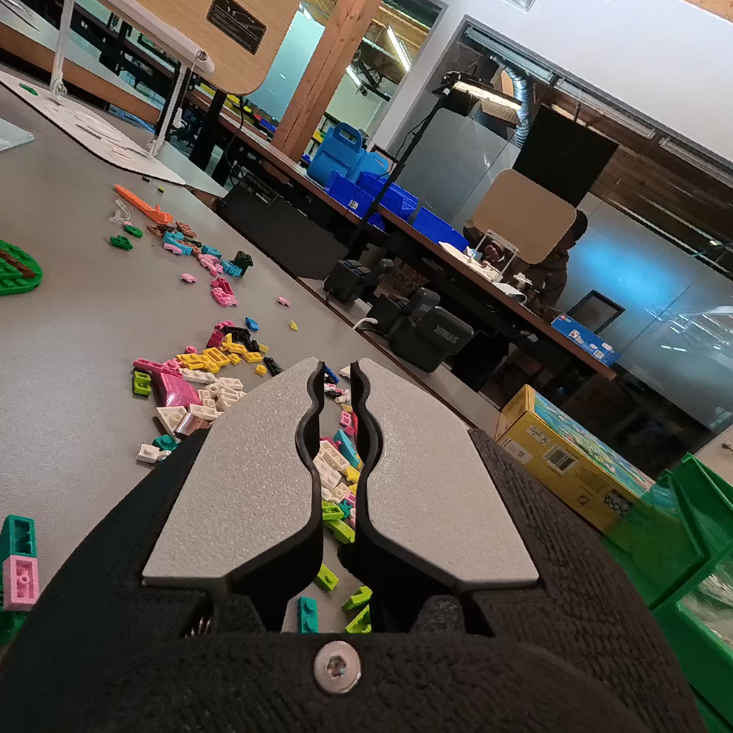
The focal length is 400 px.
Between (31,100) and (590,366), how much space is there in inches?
69.71

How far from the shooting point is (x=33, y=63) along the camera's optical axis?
62.1 centimetres

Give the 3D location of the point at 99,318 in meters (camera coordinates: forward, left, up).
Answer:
(0.244, 0.169, 0.030)

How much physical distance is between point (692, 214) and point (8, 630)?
4.323 m

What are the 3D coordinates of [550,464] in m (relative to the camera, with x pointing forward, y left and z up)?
(0.491, -0.218, -0.119)

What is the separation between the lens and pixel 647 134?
3.370 m

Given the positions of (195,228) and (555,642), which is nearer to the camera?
(555,642)

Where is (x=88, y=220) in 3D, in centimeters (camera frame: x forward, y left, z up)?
(34.3, 24.4, 12.7)

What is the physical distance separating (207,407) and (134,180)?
44.1 centimetres

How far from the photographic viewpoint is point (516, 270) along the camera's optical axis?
171.3cm

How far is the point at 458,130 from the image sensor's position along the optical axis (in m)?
3.750

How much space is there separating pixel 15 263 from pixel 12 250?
2.1 centimetres

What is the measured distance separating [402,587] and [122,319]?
26.4cm

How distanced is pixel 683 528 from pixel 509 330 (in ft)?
4.816

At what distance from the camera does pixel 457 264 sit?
1693mm

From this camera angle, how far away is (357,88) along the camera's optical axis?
4.102 metres

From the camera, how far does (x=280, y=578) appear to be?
6.7 cm

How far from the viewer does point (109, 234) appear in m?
0.346

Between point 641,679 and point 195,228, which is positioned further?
point 195,228

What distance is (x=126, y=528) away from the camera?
68mm
